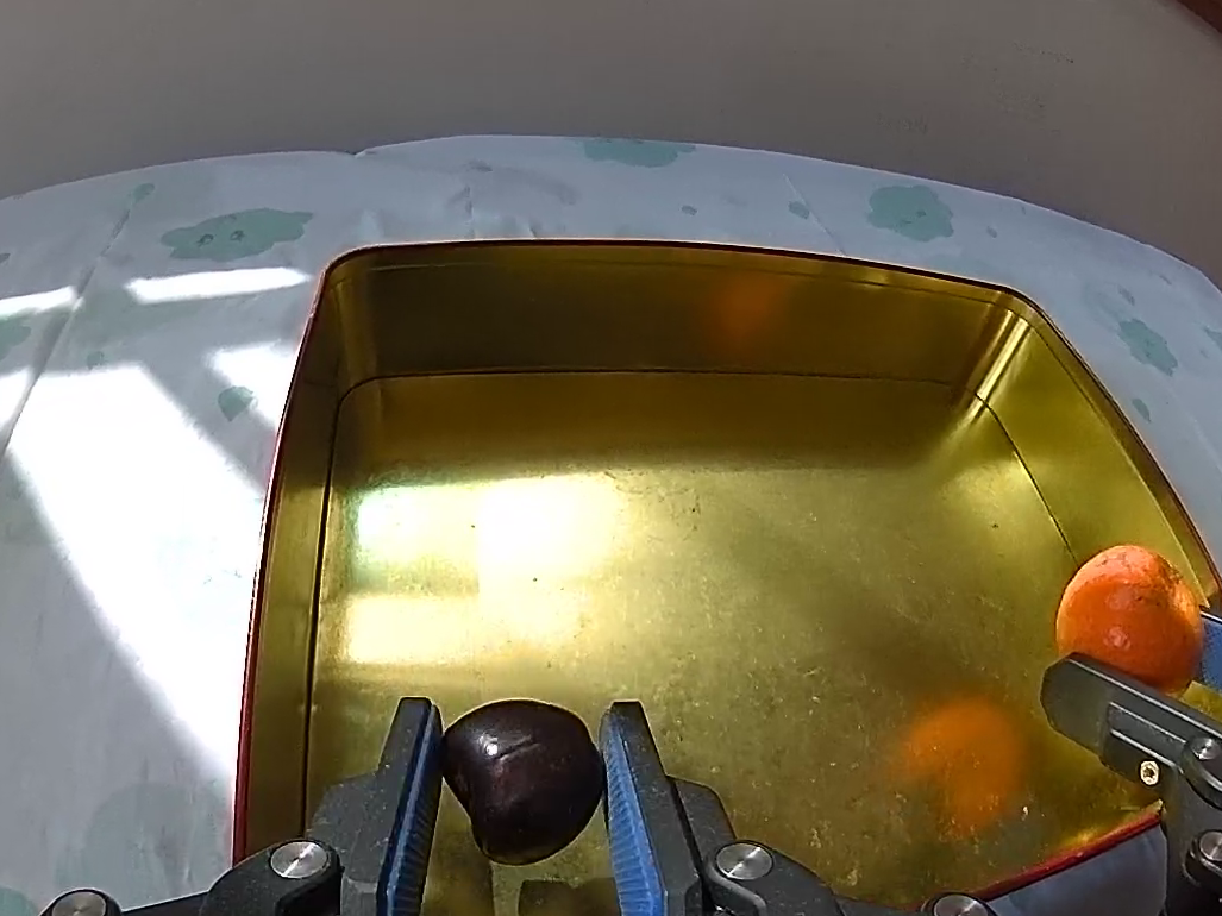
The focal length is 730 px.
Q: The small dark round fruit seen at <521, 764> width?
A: To grasp the small dark round fruit seen at <521, 764>, the gripper must open about 22 mm.
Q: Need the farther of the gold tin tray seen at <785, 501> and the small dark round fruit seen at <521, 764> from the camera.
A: Of the gold tin tray seen at <785, 501> and the small dark round fruit seen at <521, 764>, the more remote from the camera is the gold tin tray.
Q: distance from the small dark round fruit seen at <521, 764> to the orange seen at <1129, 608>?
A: The straight-line distance between the small dark round fruit seen at <521, 764> and the orange seen at <1129, 608> is 133 mm.
